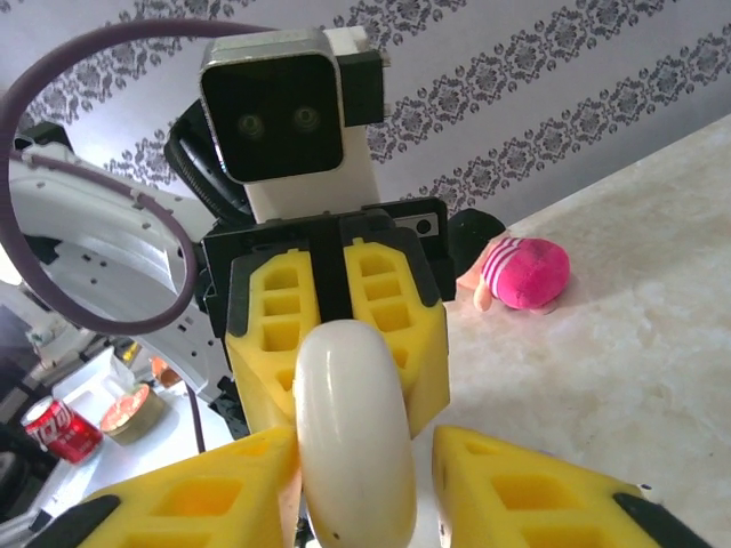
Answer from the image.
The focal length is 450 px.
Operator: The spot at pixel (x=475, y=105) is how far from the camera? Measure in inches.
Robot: 26 inches
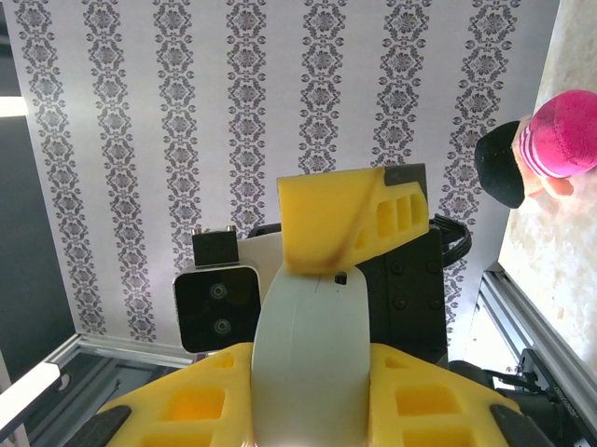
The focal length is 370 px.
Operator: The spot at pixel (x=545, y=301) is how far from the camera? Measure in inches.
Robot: 19 inches
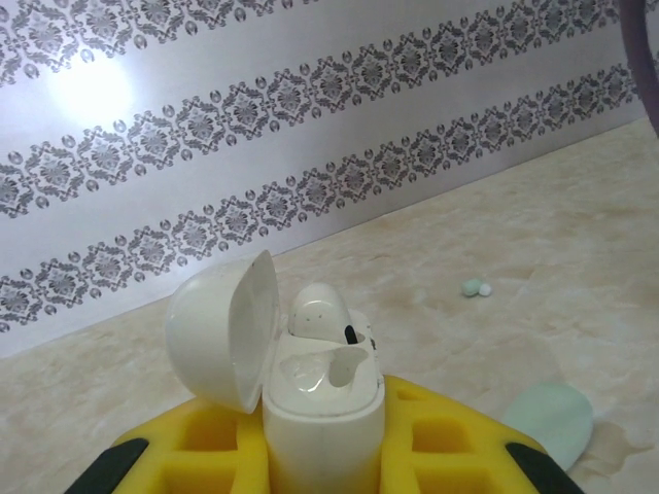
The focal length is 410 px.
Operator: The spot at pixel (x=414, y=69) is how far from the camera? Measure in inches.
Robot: 22 inches
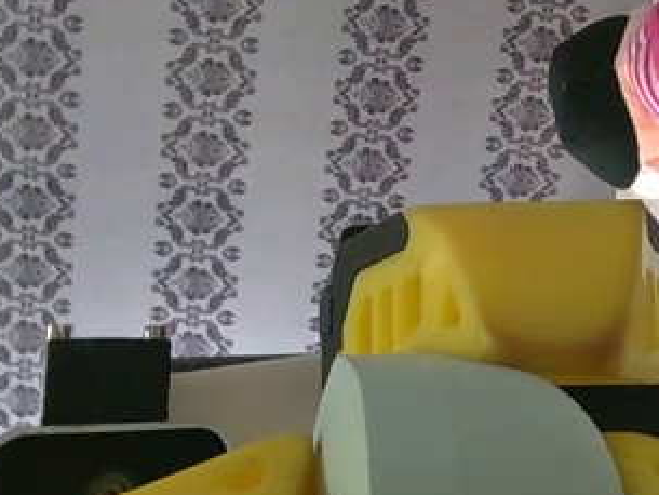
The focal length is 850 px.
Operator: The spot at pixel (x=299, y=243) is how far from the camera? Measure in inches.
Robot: 29 inches
